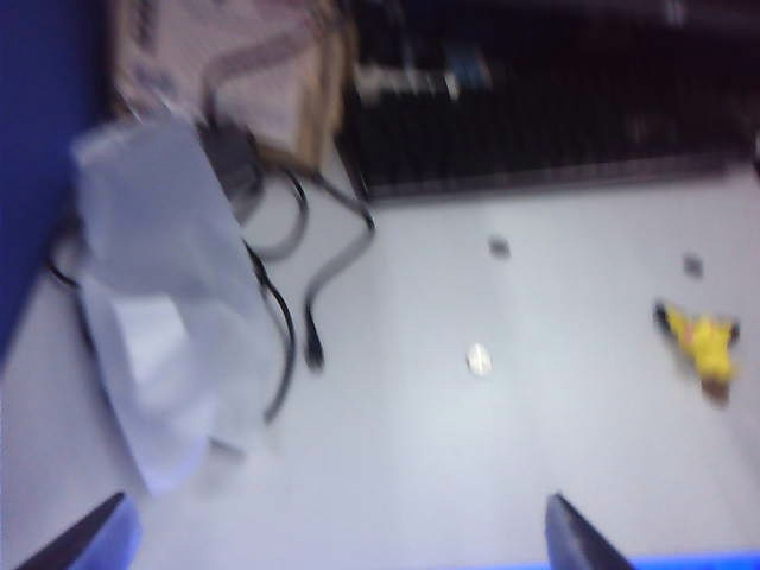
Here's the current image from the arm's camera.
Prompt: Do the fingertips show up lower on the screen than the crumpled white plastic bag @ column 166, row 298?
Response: yes

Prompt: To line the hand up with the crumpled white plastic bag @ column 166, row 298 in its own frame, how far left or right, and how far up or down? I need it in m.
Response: left 0.141; down 0.101

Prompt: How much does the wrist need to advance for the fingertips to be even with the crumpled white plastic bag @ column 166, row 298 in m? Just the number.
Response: 0.243

